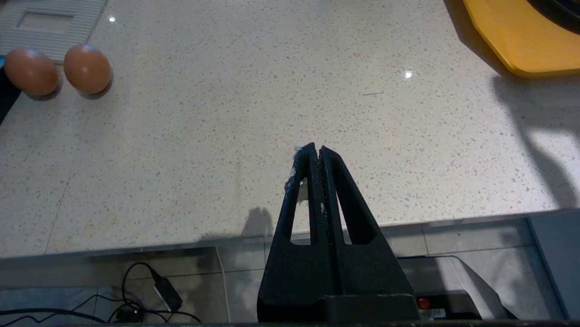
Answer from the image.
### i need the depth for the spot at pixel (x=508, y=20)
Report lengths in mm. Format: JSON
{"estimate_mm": 381}

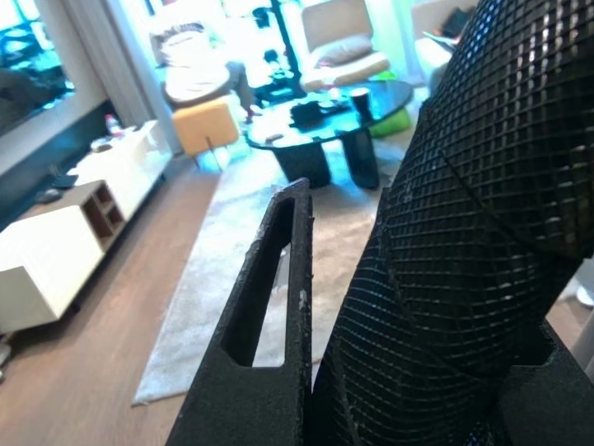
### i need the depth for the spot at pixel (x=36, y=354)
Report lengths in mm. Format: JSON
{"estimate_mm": 2417}

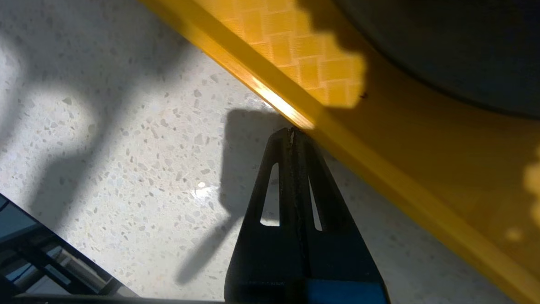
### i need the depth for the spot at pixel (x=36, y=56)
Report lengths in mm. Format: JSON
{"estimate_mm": 135}

